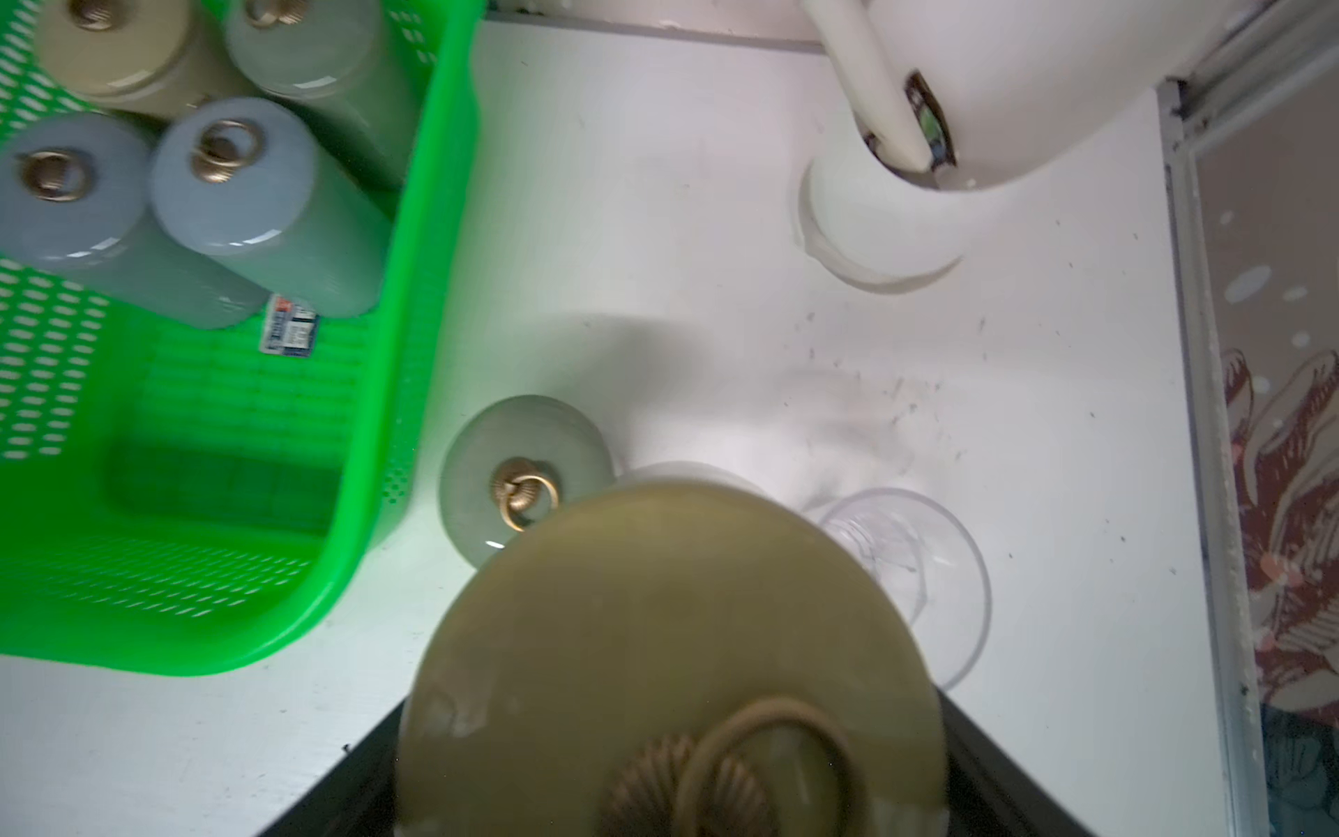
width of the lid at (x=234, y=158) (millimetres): 80
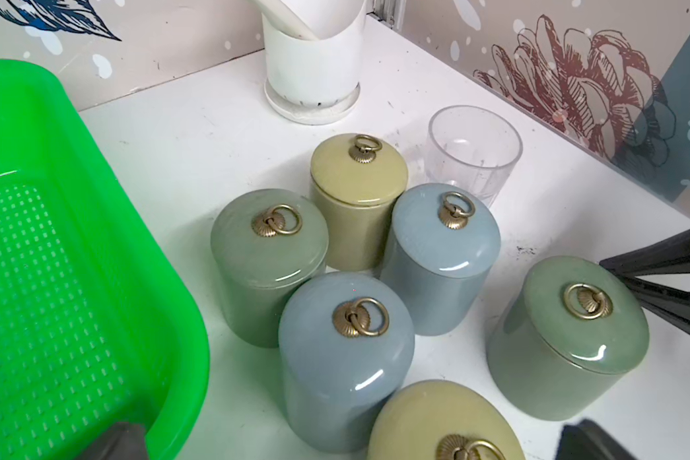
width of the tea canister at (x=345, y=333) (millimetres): 73
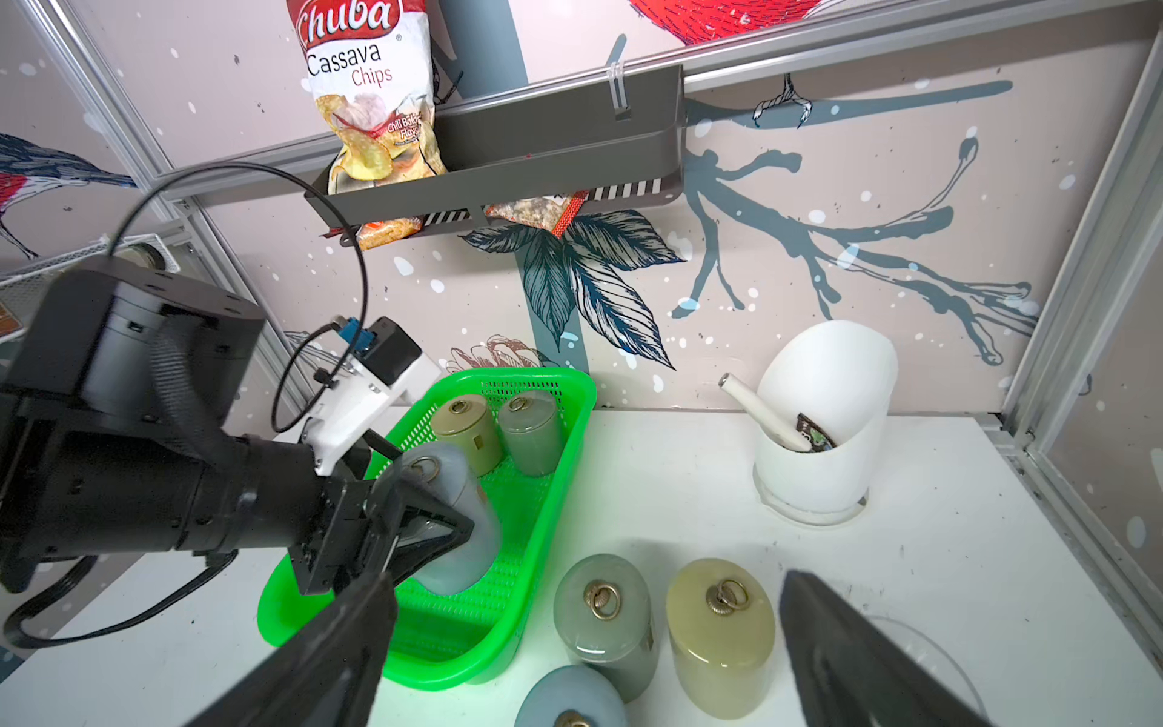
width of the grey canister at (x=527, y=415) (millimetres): 75
